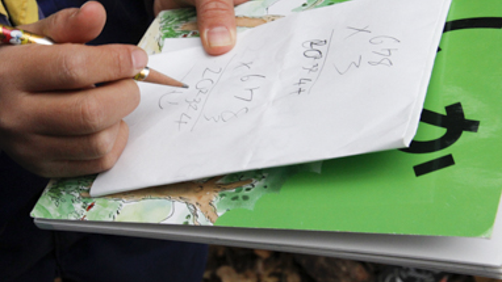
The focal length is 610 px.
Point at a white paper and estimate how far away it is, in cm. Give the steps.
Pixel: (288, 93)
Edge pixels: (93, 182), (440, 36)
Size in pixels = √((440 − 93)² + (182 − 36)²) = 376 px
Real size ≈ 19.0 cm
Distance = focal length × real size / size in pixels = 610 × 19.0 / 376 = 30.8 cm
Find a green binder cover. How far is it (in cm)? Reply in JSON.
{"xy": [371, 181], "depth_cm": 26.4}
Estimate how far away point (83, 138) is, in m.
0.299
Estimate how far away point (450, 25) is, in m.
0.316
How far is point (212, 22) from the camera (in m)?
0.366
